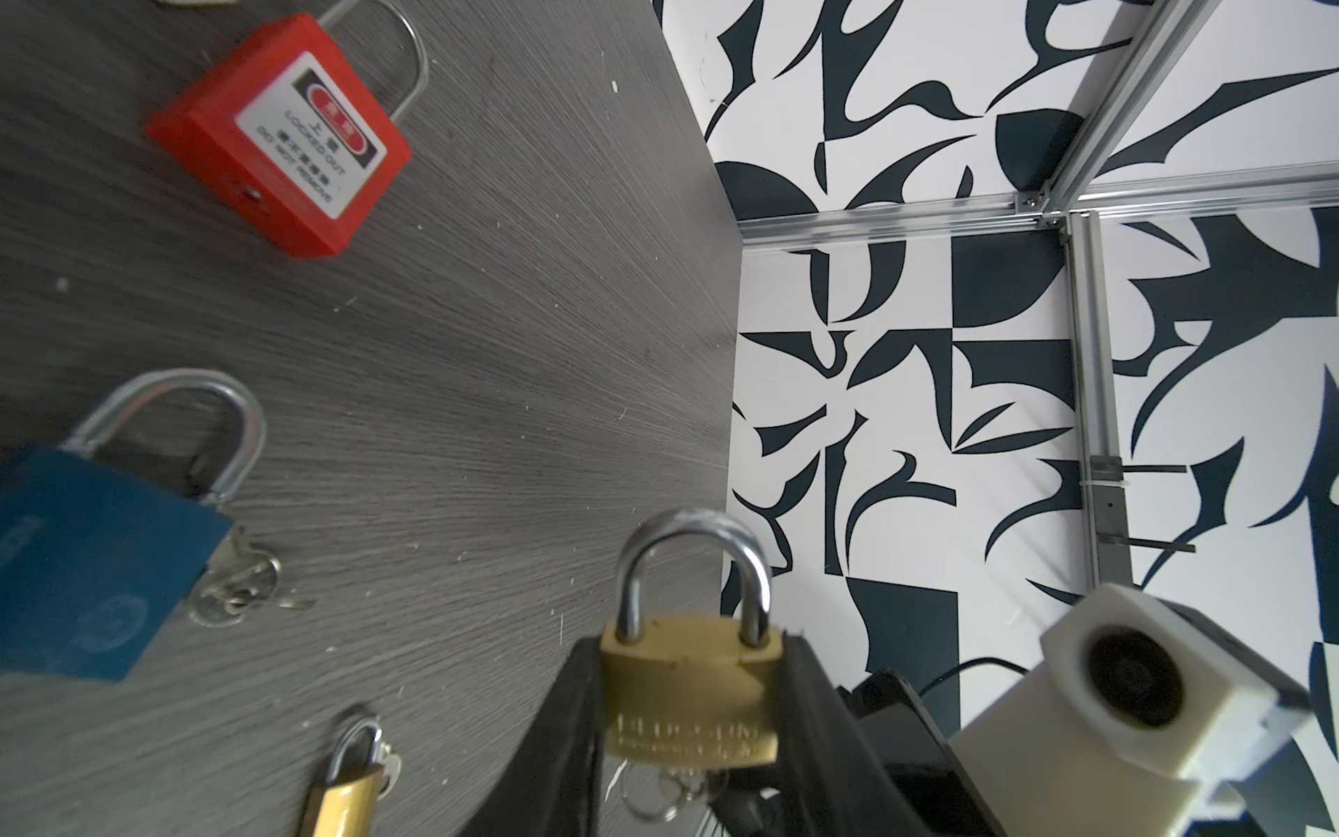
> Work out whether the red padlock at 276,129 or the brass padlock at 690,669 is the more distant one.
red padlock
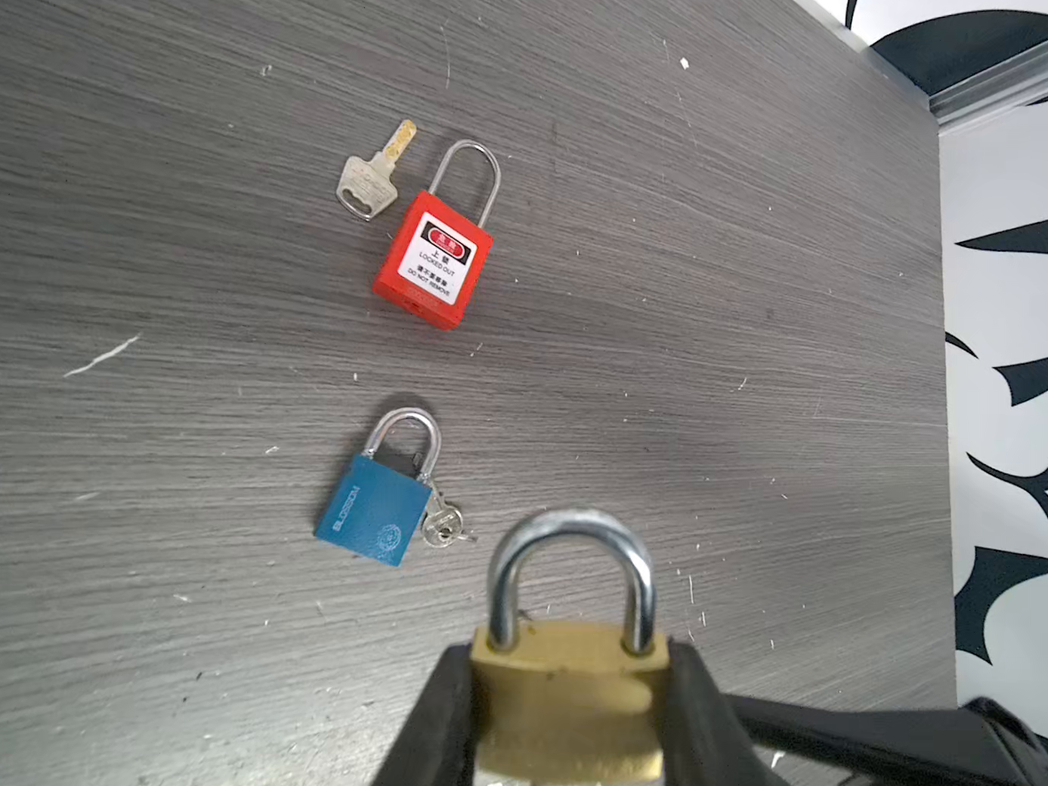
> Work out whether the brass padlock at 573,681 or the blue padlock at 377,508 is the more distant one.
blue padlock
